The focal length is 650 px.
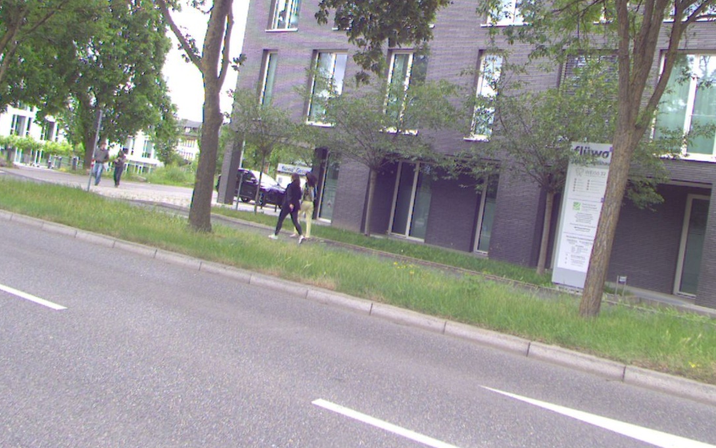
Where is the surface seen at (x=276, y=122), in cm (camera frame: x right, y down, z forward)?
(-252, -305, 2021)

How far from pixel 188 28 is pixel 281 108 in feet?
38.9

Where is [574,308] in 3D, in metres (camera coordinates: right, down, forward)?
(3.10, 1.17, 9.24)

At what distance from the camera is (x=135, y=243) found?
10.7 m

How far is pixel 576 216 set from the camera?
531 inches

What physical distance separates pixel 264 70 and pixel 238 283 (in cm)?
1814

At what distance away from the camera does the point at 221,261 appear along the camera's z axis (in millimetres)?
9666

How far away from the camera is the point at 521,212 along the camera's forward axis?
1859 centimetres

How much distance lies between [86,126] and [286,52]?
17425 mm

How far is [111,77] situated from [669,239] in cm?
2765

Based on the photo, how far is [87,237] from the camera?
36.5ft

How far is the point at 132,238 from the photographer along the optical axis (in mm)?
10818

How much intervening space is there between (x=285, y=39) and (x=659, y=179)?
1552 cm

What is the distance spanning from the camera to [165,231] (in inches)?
458

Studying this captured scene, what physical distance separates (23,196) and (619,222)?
13.5 meters

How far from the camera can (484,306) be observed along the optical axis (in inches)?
318

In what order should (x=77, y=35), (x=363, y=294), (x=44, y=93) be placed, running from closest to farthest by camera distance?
(x=363, y=294) → (x=77, y=35) → (x=44, y=93)

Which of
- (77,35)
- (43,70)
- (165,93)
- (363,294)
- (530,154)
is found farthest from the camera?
(165,93)

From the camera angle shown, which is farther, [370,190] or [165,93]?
[165,93]

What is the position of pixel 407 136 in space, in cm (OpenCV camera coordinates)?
(152, -255, 1946)

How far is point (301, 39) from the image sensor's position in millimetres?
24482

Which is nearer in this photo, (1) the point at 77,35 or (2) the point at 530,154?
(2) the point at 530,154
